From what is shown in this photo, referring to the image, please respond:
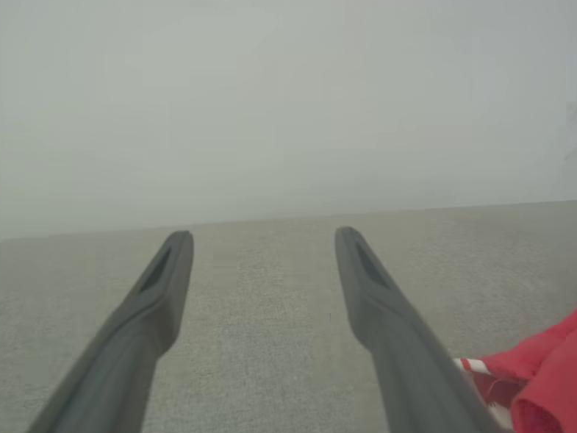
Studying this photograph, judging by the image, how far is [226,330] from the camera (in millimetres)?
275

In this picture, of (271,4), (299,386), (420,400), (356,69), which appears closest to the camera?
(420,400)

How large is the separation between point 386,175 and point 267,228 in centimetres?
32.0

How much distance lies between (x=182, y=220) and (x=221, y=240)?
0.23 m

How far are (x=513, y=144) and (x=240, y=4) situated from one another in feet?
1.85

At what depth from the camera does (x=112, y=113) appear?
1.683ft

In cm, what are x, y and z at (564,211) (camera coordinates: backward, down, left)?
(-50.2, -0.8, -38.6)

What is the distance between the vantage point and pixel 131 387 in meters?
0.07

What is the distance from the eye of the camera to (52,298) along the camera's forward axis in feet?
1.00

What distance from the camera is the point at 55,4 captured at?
436mm

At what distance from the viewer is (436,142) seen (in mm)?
655

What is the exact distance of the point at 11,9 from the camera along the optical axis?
42.9 centimetres

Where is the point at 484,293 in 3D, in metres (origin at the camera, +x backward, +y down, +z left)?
(-0.325, 0.069, -0.176)

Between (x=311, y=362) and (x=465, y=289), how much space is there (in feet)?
0.55

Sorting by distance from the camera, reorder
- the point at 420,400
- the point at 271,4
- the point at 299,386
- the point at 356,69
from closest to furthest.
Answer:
the point at 420,400
the point at 299,386
the point at 271,4
the point at 356,69

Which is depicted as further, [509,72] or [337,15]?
[509,72]

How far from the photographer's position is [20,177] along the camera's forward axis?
52.8 centimetres

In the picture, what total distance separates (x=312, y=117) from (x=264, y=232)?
0.814 ft

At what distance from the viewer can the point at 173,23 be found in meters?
0.47

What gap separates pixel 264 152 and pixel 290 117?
69mm

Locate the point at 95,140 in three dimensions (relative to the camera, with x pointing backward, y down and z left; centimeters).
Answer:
(-52.6, -11.3, 28.6)

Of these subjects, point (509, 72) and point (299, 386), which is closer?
point (299, 386)

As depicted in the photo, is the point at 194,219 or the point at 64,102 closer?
the point at 64,102
